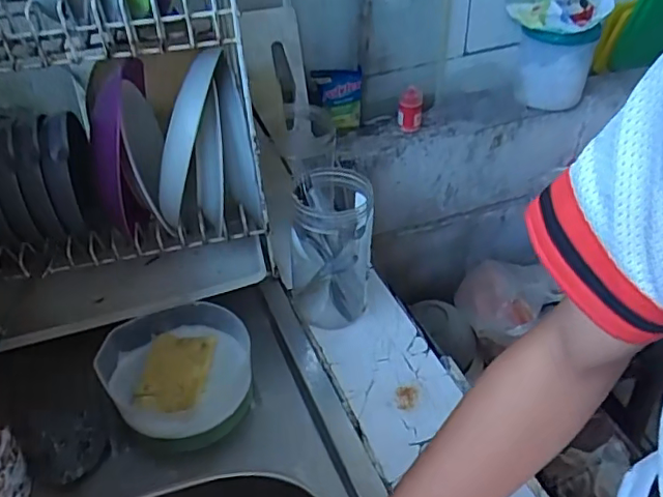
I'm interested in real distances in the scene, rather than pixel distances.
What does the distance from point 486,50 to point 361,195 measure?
0.663 meters

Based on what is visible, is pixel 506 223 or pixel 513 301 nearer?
pixel 513 301

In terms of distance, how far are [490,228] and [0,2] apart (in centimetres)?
99.3

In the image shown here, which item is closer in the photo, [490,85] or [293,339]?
[293,339]

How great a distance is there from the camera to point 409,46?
1073 millimetres

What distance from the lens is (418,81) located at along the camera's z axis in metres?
1.121

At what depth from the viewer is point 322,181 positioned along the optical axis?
2.148ft

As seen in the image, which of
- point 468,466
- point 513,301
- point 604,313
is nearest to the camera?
point 604,313

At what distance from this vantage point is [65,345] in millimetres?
650

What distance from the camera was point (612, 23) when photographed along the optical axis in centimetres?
116.7

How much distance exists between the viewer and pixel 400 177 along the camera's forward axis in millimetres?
1101

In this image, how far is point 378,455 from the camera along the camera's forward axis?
22.17 inches

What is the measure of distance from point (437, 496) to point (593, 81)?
1.105 m

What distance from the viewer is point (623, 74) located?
1.255 m

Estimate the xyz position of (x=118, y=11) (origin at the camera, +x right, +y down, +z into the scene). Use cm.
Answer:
(-19.6, -21.8, 53.5)

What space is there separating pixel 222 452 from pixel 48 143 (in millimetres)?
373

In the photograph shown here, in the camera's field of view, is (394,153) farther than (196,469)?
Yes

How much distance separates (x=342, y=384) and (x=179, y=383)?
17.0 cm

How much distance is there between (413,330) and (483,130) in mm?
555

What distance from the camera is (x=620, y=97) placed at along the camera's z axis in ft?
3.953

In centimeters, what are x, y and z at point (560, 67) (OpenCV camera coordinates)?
(43.3, -34.1, 109.4)

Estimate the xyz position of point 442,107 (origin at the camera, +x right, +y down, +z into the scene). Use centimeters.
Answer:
(22.0, -27.9, 114.5)

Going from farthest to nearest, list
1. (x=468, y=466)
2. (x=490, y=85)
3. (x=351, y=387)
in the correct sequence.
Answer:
(x=490, y=85) → (x=351, y=387) → (x=468, y=466)
